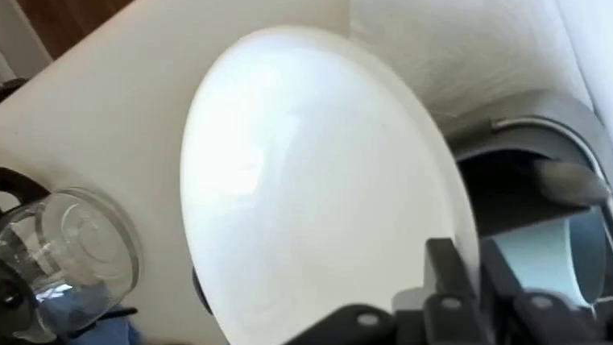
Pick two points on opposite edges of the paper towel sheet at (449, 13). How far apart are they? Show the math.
Real size ≈ 15.2 cm
Edges: (351, 25), (554, 2)
Apparent size = √((554 − 351)² + (25 − 2)²) = 204 px
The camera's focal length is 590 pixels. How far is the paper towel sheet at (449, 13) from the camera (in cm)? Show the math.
Distance from the camera = focal length × real size ÷ apparent size = 590 × 15.2 ÷ 204 = 44.0 cm
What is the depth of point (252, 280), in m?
0.259
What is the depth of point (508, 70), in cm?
43.8
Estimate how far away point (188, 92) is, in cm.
58.2
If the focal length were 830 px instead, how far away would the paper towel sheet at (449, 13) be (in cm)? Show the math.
Distance from the camera = focal length × real size ÷ apparent size = 830 × 15.2 ÷ 204 = 61.8 cm
